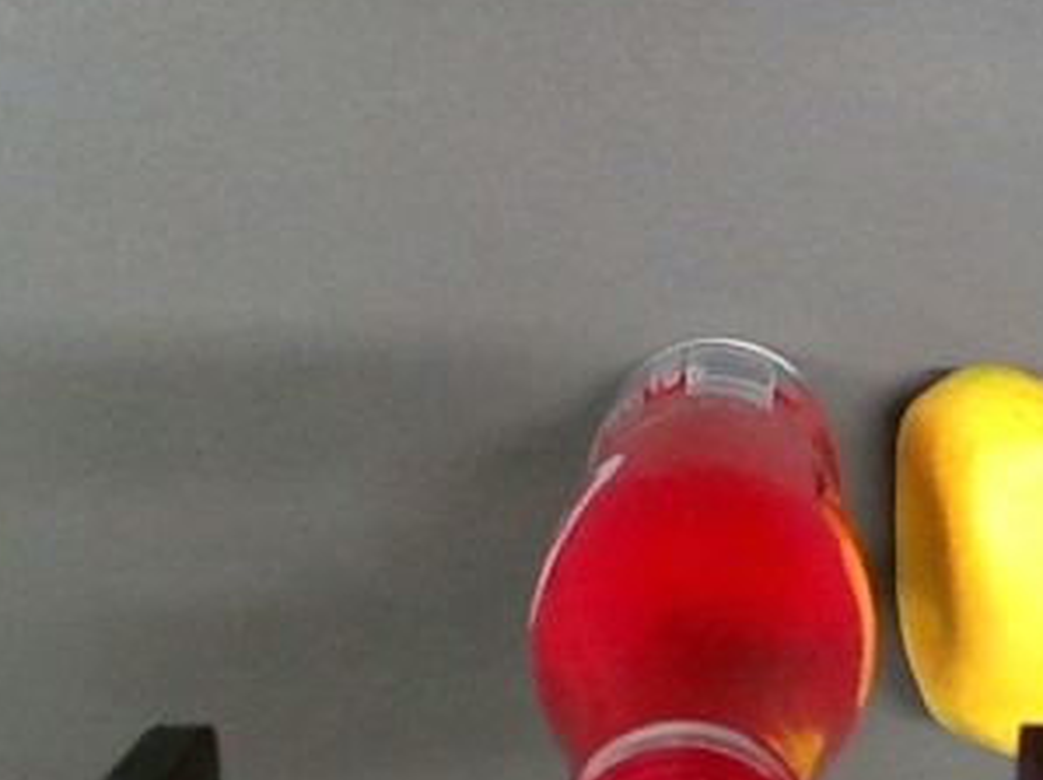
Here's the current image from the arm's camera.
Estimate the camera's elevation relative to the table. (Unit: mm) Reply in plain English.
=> The lens's height over the table is 301 millimetres.
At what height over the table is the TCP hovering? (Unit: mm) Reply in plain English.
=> The fingertips are 155 millimetres off the table.
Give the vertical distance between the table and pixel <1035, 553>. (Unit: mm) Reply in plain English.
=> Measured up from the table, pixel <1035, 553> is at 45 millimetres.
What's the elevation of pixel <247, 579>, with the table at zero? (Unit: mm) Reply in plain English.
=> Relative to the table, the height of pixel <247, 579> is 0 millimetres.
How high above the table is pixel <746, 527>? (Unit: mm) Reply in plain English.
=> Relative to the table, the height of pixel <746, 527> is 123 millimetres.
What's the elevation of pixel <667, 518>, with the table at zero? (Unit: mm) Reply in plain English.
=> Pixel <667, 518> is 122 millimetres above the table.
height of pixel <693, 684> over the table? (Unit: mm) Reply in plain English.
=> Pixel <693, 684> is 153 millimetres above the table.
